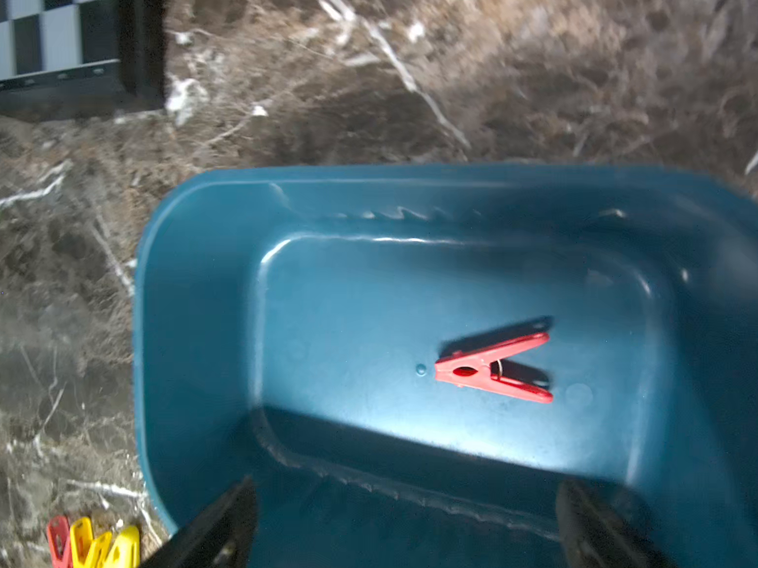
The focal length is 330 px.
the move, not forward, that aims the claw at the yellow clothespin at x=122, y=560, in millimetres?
left: 216 mm, then down: 188 mm
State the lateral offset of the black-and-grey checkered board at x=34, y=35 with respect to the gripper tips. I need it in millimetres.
left: 236 mm
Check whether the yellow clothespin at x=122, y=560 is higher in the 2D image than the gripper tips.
no
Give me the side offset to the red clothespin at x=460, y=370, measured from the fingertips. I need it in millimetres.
right: 27 mm
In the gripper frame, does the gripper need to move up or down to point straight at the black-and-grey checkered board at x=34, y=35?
up
